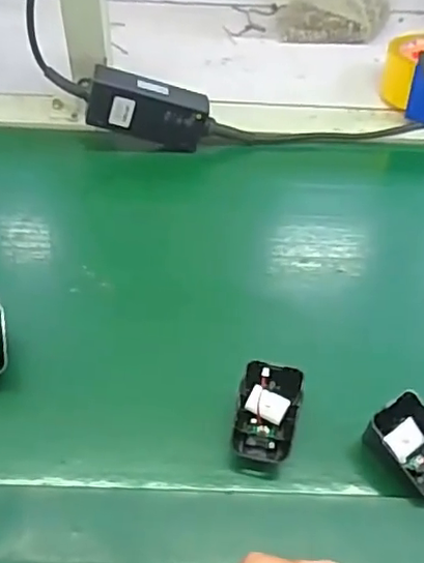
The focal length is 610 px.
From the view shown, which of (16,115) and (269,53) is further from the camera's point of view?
(269,53)

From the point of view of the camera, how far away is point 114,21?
0.84 metres

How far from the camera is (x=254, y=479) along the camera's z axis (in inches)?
16.56

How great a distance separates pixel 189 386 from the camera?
0.72 metres

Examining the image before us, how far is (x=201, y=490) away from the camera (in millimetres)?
402

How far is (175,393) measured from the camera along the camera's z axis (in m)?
0.71

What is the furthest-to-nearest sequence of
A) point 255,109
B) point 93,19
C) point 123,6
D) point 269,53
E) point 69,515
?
1. point 123,6
2. point 269,53
3. point 255,109
4. point 93,19
5. point 69,515

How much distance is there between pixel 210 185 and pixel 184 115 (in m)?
0.10

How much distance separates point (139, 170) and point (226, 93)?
0.14 metres

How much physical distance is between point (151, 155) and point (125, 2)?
30.3 cm

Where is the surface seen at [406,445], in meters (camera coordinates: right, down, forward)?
(0.136, 0.115, 0.416)

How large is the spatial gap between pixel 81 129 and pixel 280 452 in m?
0.41

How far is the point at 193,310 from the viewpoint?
724 millimetres

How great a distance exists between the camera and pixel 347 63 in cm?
79.1

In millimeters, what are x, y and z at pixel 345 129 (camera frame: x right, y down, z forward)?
(144, -161, 683)

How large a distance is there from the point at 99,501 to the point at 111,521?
0.60 inches

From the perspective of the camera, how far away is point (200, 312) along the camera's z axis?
0.72 meters

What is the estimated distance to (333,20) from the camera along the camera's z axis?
79.6cm

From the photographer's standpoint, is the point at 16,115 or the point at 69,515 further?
the point at 16,115

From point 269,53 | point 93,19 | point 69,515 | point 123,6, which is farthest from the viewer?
point 123,6

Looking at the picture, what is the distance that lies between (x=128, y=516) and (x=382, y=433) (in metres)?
0.18

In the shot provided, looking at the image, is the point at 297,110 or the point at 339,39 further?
the point at 339,39

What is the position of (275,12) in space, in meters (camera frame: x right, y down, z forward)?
(0.084, -0.354, 0.863)
